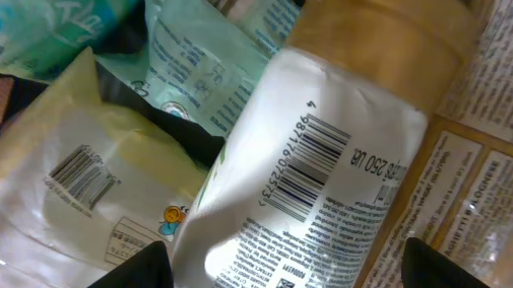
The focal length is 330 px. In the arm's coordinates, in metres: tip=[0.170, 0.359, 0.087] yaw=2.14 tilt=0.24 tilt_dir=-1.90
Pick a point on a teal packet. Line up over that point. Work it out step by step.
Teal packet: at (47, 4)
Going straight down, the gripper lands at: (285, 258)
Gap right in the picture ≈ -0.078 m
Gap up in the picture ≈ 0.071 m
Picture right, in the arm's axes = (cos(yaw), sin(yaw)) = (cos(2.14), sin(2.14)) = (-0.539, 0.842)
Picture up, in the arm's axes = (-sin(yaw), cos(yaw)) = (-0.842, -0.539)
Move = gap right × picture right + gap up × picture up = -0.078 × (-0.539, 0.842) + 0.071 × (-0.842, -0.539) = (-0.018, -0.104) m
Goal = tip + move = (0.170, 0.359) + (-0.018, -0.104) = (0.152, 0.255) m
Length of the move = √((-0.018)² + (-0.104)²) = 0.106 m
Lined up to begin with (within 0.02 m)? 0.106 ≥ 0.02, so no
